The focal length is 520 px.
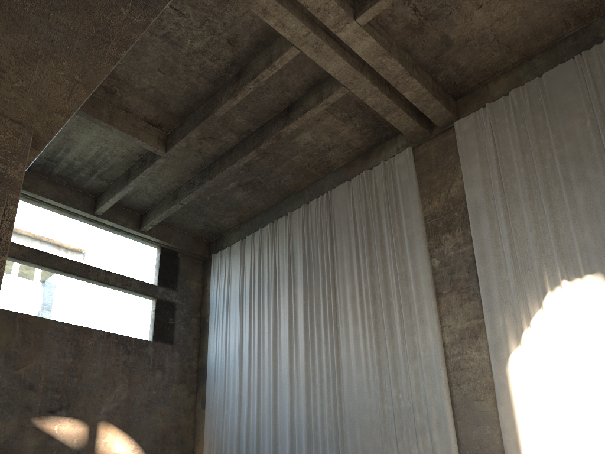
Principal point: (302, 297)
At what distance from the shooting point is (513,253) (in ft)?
31.4

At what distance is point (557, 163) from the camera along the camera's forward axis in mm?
9409

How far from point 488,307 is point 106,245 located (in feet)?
119

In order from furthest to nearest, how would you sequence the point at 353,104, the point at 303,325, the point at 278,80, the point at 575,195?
1. the point at 303,325
2. the point at 353,104
3. the point at 278,80
4. the point at 575,195

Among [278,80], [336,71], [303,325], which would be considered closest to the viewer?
[336,71]

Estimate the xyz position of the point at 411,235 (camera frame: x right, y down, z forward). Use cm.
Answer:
(238, -135, 1134)

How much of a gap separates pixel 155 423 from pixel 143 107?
329 inches

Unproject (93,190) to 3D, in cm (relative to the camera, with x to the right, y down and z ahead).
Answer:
(-585, -299, 1451)

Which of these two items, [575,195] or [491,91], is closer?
[575,195]

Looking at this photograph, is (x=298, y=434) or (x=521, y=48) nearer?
(x=521, y=48)

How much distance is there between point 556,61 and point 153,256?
120ft

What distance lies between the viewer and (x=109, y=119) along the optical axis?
37.2 ft

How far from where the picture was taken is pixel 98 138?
1252 centimetres

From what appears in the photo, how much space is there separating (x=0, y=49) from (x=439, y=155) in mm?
9714

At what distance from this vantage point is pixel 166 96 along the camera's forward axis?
1128 cm

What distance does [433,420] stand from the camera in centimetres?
981

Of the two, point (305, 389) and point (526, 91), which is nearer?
point (526, 91)

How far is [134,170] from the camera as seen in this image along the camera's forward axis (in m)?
13.3

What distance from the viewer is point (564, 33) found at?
10034 mm

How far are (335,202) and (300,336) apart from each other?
3.56 metres

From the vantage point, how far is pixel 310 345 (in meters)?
12.6

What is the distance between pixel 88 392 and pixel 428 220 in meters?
9.51

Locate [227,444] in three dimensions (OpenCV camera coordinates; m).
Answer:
(-2.01, 3.96, 13.94)
